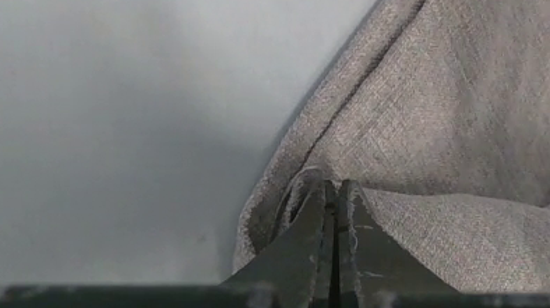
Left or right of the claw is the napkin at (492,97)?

Horizontally, the napkin at (492,97) is offset from the gripper to the right.

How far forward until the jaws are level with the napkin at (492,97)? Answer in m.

Measured along the approach axis, the fingertips are short of the napkin at (492,97) by 0.050 m.

